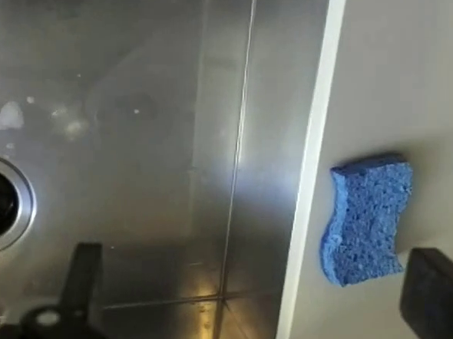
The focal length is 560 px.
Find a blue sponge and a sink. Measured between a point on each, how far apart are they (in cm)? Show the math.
Blue sponge: at (369, 222), depth ≈ 45.1 cm
Sink: at (110, 21), depth ≈ 53.9 cm
Difference across the image ≈ 28.5 cm
Depth difference = 53.9 − 45.1 = 8.8 cm
Straight-line distance = √(difference across the image² + depth difference²) = √(28.5² + 8.8²) = 29.8 cm
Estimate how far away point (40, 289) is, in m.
0.64
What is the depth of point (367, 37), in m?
0.41
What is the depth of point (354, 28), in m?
0.41
